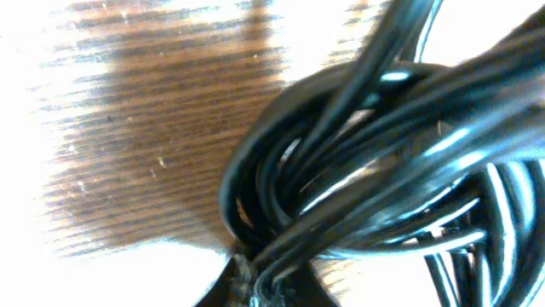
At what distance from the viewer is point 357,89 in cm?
7.3

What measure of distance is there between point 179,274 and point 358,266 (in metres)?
0.07

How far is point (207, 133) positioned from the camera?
7.9 cm

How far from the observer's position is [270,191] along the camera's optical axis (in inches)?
3.27

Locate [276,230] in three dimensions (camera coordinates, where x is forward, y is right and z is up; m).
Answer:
(0.088, 0.001, -0.024)

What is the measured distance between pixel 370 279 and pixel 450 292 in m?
0.03

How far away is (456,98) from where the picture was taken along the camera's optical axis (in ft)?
0.23

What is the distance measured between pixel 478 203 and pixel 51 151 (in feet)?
0.41

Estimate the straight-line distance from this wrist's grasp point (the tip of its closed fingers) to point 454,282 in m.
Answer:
0.07

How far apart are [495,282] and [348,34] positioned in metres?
0.10

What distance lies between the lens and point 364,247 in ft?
0.29

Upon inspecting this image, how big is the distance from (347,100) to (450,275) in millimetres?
81

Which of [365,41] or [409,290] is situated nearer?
[365,41]

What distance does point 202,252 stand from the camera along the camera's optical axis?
94mm

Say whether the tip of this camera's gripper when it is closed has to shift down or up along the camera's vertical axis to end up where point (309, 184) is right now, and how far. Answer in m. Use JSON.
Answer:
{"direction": "up", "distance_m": 0.024}

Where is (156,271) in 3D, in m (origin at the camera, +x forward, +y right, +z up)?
(0.093, -0.039, -0.040)

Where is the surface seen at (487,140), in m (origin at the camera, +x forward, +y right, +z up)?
(0.072, 0.056, 0.004)

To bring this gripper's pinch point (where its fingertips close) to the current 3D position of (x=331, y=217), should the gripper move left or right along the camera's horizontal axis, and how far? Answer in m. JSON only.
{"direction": "right", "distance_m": 0.018}

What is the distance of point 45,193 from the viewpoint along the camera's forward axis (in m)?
0.07

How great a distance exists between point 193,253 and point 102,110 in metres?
0.05

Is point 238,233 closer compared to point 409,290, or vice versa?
point 238,233

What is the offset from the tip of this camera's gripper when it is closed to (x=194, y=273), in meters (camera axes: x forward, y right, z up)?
(0.001, -0.027, -0.008)

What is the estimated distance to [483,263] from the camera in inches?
3.71

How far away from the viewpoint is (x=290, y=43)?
0.247ft
